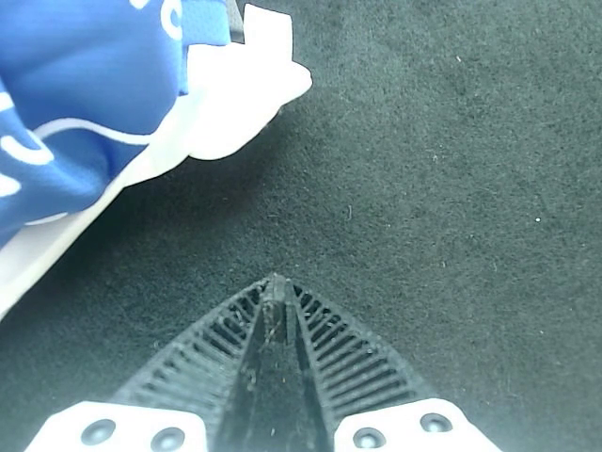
(1) Measure the straight-line distance from the white shirt at x=227, y=104 to pixel x=280, y=218. Give it in centimeters. Just the number.
Solution: 4.3
(2) Checking: how far is the white shirt at x=227, y=104 from my camera right now in centimeters? Just the number.
Solution: 14.5
(3) Is pixel x=508, y=263 out past 7.2 cm from the camera?
Solution: yes
(4) Can you measure pixel x=508, y=263 to pixel x=167, y=294 in centimeters? Just the number.
Solution: 11.5
(5) Estimate the camera's range to pixel x=280, y=218. Give it in centimeters. Just the number.
Solution: 14.6
(6) what is distance of pixel x=510, y=268 to the camera
Give it in centimeters. Just the number.
Solution: 14.4
